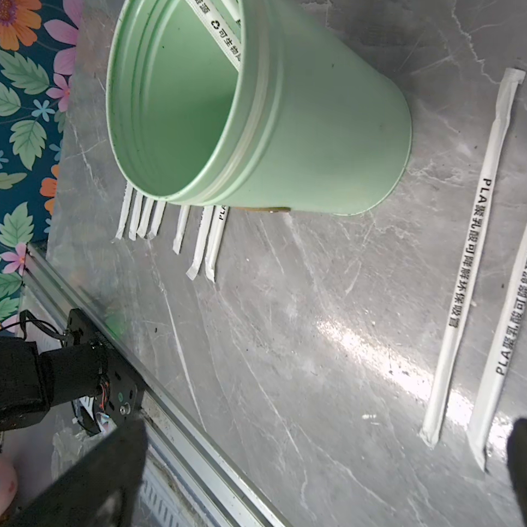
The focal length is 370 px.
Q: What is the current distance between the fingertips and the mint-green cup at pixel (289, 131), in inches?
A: 4.4 inches
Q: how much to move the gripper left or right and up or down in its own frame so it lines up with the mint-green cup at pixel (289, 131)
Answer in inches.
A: 0.5 inches left, 2.1 inches up
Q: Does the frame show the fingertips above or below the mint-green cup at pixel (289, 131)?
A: below
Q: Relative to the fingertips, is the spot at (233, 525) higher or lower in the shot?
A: lower
